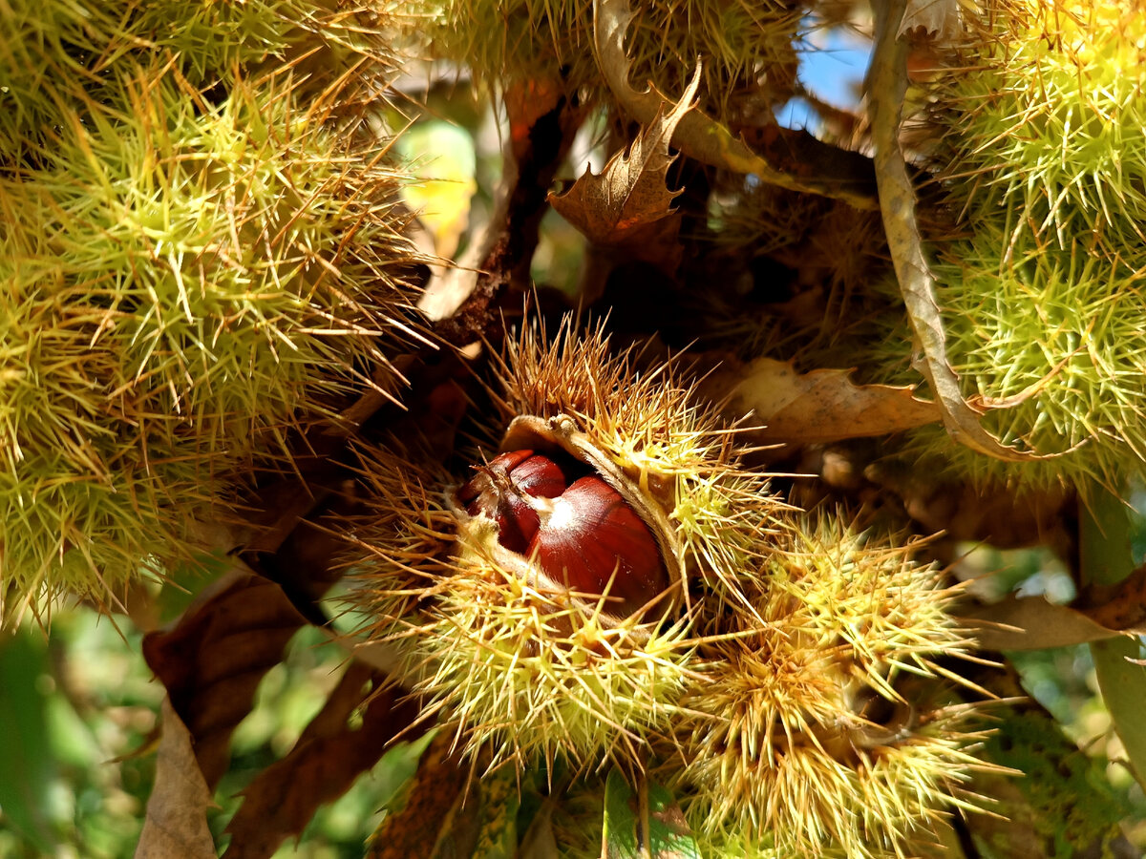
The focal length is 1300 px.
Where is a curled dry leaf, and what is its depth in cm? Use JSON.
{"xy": [818, 403], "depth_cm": 24.2}
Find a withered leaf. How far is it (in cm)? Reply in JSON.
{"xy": [222, 659], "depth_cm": 25.2}
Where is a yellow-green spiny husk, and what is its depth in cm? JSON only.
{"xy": [526, 625], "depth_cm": 21.2}
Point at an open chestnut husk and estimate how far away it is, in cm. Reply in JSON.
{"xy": [572, 519], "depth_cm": 22.7}
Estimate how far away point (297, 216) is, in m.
0.196
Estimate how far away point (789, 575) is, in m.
0.233
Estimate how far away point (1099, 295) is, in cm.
22.3
